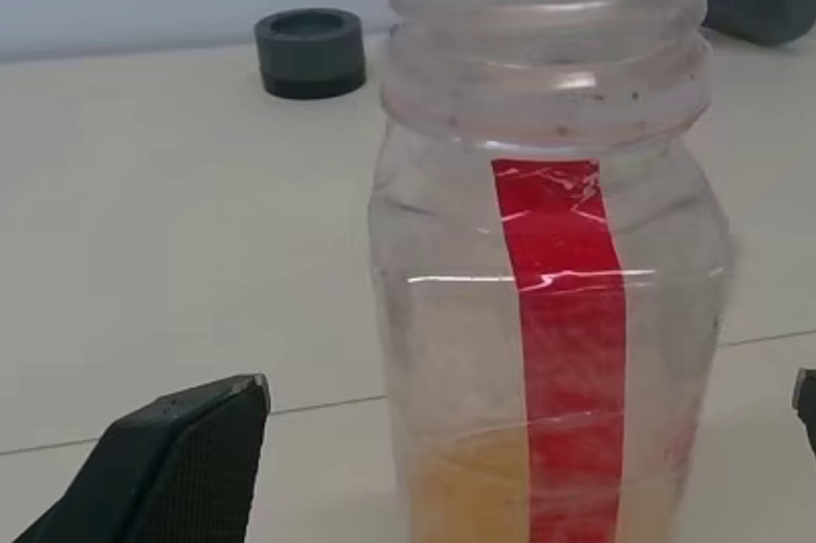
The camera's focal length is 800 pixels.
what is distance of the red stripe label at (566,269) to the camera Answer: 9.2cm
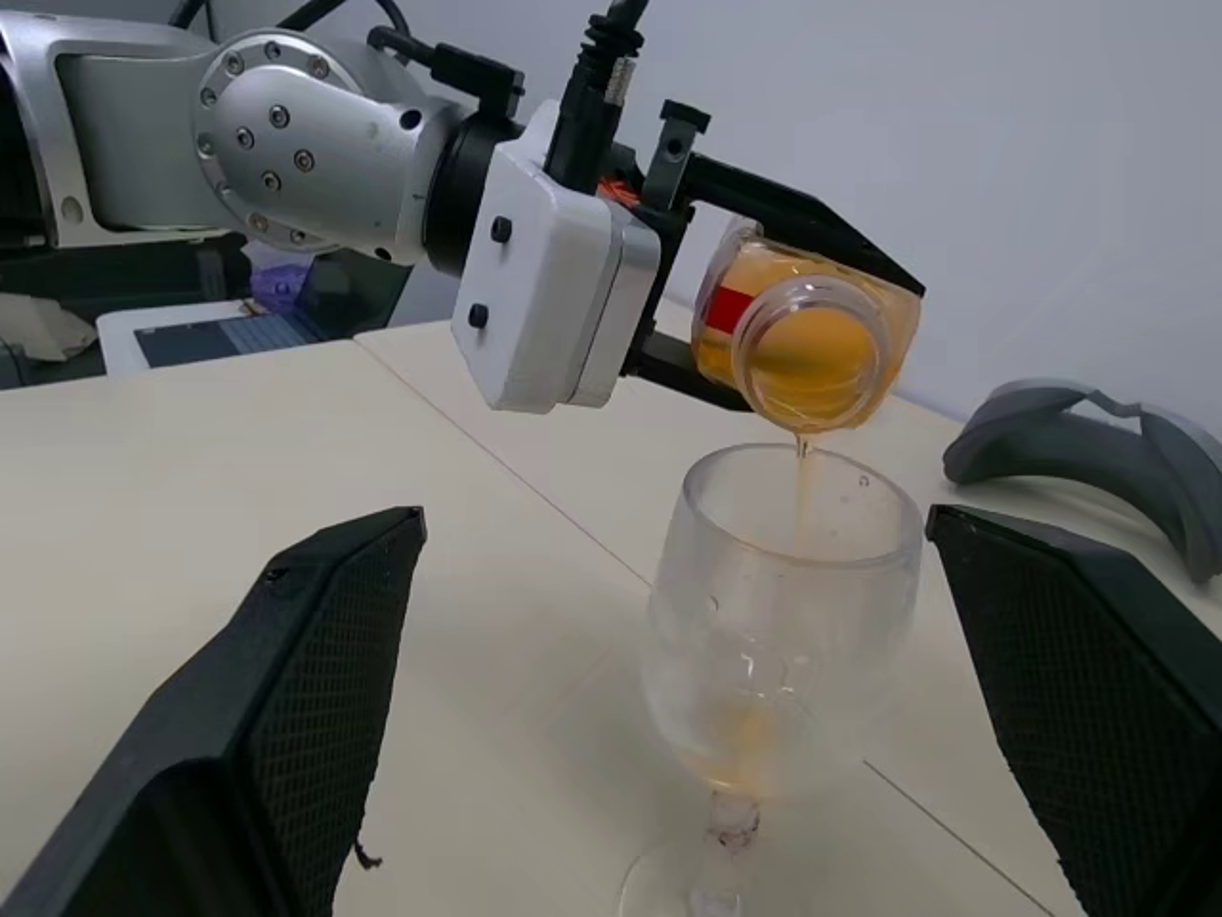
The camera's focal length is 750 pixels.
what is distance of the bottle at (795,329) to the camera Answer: 18.3cm
